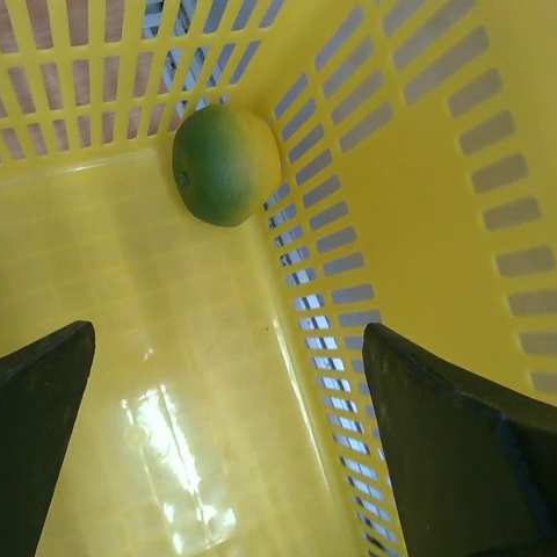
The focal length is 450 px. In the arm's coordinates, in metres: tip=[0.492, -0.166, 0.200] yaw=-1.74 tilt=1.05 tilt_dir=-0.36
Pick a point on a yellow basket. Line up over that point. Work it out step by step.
Yellow basket: pixel (443, 205)
Where the gripper would land: (160, 339)
Gap right in the image ~ 0.096 m
Gap up in the image ~ 0.055 m
Image right, in the arm's axes = (cos(yaw), sin(yaw)) = (cos(-1.74), sin(-1.74)) = (-0.168, -0.986)
Image up, in the arm's axes = (-sin(yaw), cos(yaw)) = (0.986, -0.168)
Move = gap right * image right + gap up * image up = 0.096 * (-0.168, -0.986) + 0.055 * (0.986, -0.168) = (0.038, -0.104) m
Target = tip + move = (0.492, -0.166) + (0.038, -0.104) = (0.530, -0.270) m
Length of the move = sqrt(0.038**2 + (-0.104)**2) = 0.111 m
Lined up already (within 0.02 m)? 0.111 >= 0.02, so no
